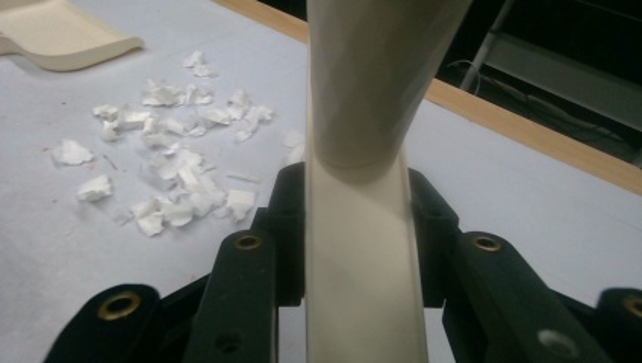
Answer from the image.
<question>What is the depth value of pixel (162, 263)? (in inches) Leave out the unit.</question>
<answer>8.2</answer>
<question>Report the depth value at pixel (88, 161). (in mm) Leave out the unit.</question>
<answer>257</answer>
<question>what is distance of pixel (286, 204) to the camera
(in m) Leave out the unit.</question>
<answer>0.084</answer>
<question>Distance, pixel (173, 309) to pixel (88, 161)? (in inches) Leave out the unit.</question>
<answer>9.8</answer>
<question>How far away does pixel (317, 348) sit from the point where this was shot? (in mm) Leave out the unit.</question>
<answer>70</answer>
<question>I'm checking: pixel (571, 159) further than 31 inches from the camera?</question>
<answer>No</answer>
